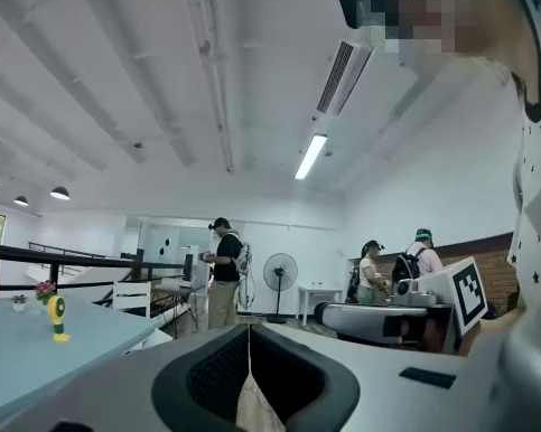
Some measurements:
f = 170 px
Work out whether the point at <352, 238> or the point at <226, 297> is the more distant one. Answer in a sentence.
The point at <352, 238> is more distant.
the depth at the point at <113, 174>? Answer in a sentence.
It's 3.86 meters away.
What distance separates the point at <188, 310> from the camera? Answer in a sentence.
I'd estimate 2.95 meters.
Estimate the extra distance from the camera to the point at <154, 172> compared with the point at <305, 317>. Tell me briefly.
Roughly 1.01 meters farther from the camera.
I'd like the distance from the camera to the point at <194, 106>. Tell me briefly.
Looks like 2.54 meters.
